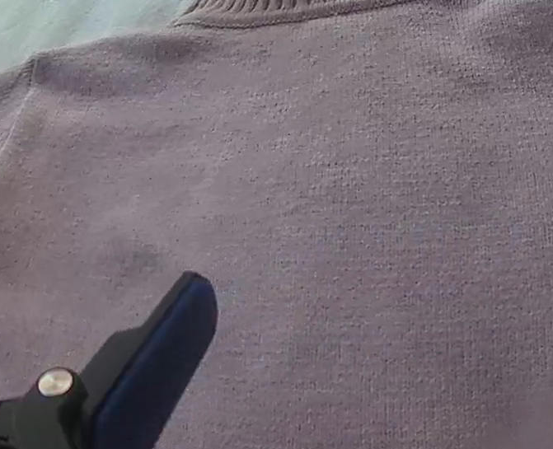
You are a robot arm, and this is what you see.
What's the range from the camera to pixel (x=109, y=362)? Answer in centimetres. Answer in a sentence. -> The estimated depth of pixel (x=109, y=362) from the camera is 9.0 cm.
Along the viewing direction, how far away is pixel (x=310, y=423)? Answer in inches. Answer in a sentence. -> The z-distance from the camera to pixel (x=310, y=423) is 7.3 in.
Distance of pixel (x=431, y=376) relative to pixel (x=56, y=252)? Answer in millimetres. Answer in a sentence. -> The real-world distance between pixel (x=56, y=252) and pixel (x=431, y=376) is approximately 188 mm.
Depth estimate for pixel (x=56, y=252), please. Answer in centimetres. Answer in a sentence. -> From the lens, pixel (x=56, y=252) is about 24.6 cm away.
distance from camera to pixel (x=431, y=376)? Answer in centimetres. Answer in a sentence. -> Pixel (x=431, y=376) is at a depth of 17.9 cm.
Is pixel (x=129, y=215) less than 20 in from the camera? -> yes
